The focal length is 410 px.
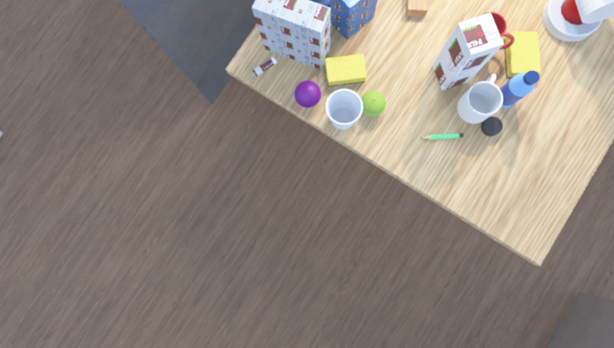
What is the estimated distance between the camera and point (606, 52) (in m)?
1.035

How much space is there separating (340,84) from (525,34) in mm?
466

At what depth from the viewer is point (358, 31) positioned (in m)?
1.073

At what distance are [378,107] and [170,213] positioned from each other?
1.140 meters

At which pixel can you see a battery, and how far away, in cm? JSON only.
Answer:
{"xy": [264, 66], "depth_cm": 105.2}

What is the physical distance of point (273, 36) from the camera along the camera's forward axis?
38.57 inches

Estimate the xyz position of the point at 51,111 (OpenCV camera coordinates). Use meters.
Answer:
(-1.149, -0.280, 1.865)

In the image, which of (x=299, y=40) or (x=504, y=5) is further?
(x=504, y=5)

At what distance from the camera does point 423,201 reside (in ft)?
5.688

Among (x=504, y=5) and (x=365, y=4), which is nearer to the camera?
(x=365, y=4)

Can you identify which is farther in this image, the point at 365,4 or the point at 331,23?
the point at 331,23

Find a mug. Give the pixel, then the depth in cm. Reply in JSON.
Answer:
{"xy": [480, 100], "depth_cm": 102.8}

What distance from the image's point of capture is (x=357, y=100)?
3.175 feet

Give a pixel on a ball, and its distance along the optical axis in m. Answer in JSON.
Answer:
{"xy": [307, 94], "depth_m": 0.987}

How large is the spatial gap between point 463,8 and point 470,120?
0.302m

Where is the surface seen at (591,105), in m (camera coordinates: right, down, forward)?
(0.700, -0.169, 1.018)

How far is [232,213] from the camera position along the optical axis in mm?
1762

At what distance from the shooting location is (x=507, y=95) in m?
0.969

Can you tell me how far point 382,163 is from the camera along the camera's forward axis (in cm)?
102.1

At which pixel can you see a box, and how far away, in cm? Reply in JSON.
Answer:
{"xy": [467, 51], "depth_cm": 84.1}

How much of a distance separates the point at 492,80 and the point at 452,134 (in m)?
0.151
